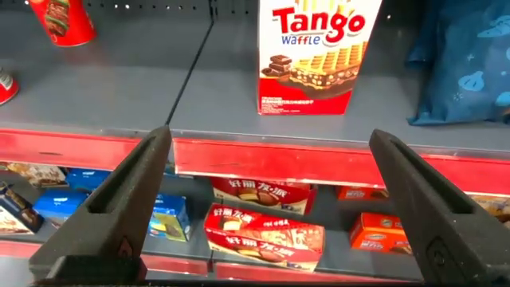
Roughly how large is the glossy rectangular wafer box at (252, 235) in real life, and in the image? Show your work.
Real size ≈ 23.9 cm
Edge pixels: (204, 225), (322, 251)
Size in the image = √((322 − 204)² + (251 − 225)²) = 121 px
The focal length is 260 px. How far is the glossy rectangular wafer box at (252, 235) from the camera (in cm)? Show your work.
Depth = focal length × real size ÷ size in the image = 260 × 23.9 ÷ 121 = 51.4 cm
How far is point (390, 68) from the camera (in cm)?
36.9
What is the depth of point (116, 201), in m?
0.08
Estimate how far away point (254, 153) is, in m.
0.28
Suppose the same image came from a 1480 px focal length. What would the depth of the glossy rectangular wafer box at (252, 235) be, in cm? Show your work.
Depth = focal length × real size ÷ size in the image = 1480 × 23.9 ÷ 121 = 292.3 cm
